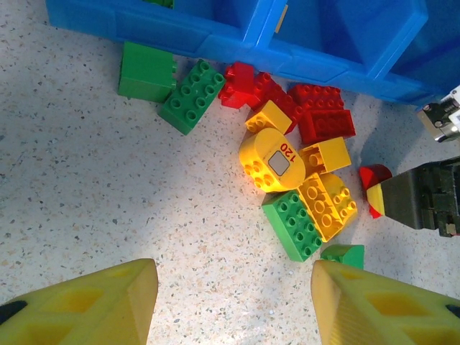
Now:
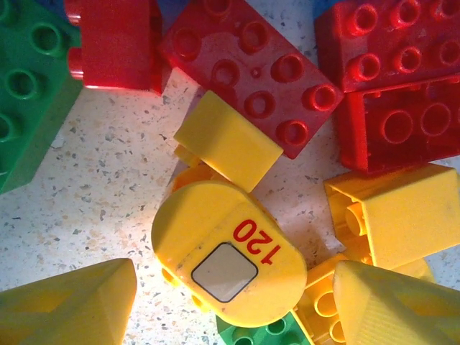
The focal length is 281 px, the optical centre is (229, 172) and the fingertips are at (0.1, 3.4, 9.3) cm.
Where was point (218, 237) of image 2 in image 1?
[275, 148]
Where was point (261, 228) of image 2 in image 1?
[288, 147]
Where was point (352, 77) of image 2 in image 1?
[305, 105]
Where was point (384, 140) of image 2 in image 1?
[318, 128]
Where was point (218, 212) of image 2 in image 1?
[275, 139]
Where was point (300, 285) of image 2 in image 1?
[303, 172]
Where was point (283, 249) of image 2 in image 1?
[296, 156]
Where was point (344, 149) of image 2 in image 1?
[304, 135]
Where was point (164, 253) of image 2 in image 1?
[258, 152]
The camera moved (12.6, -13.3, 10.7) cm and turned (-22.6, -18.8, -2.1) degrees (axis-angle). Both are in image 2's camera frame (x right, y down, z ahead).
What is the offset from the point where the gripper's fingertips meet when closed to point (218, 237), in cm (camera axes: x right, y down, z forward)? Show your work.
In image 1: (275, 148)
Lens distortion: small
Without the rotation = (275, 148) rotated by (22.6, 18.8, 2.1) degrees = (398, 17)
Parallax in y = 17 - 237 = -220 px
Pixels from centre = 17 - 172 = -155 px
Depth = (focal length * move down - pixels from centre * move ahead) / parallax = (281 * (-13.3) - (-155) * 10.7) / (-220) = (-3737.3 - (-1658.5)) / (-220) = -2078.8 / (-220) = 9.4 cm
Right of the camera = (x - centre x) * depth / focal length = (218 - 229) * 9.4 / 281 = -0.4 cm
Down from the camera = (y - centre y) * depth / focal length = (237 - 172) * 9.4 / 281 = 2.2 cm
From the fingertips = (right, down, depth) - fingertips = (-0.4, 2.2, 9.4) - (0.1, 3.4, 9.3) = (-0.5, -1.2, 0.1) cm
Between the fingers? maybe
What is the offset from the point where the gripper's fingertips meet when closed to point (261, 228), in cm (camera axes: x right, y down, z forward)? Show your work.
In image 1: (288, 147)
Lens distortion: small
Without the rotation = (288, 147) rotated by (22.6, 18.8, 2.1) degrees = (417, 15)
Parallax in y = 15 - 228 = -213 px
Pixels from centre = 15 - 172 = -157 px
Depth = (focal length * move down - pixels from centre * move ahead) / parallax = (281 * (-13.3) - (-157) * 10.7) / (-213) = (-3737.3 - (-1679.9)) / (-213) = -2057.4 / (-213) = 9.7 cm
Right of the camera = (x - centre x) * depth / focal length = (261 - 229) * 9.7 / 281 = 1.1 cm
Down from the camera = (y - centre y) * depth / focal length = (228 - 172) * 9.7 / 281 = 1.9 cm
From the fingertips = (right, down, depth) - fingertips = (1.1, 1.9, 9.7) - (0.1, 3.4, 9.3) = (1.0, -1.5, 0.4) cm
Between the fingers? maybe
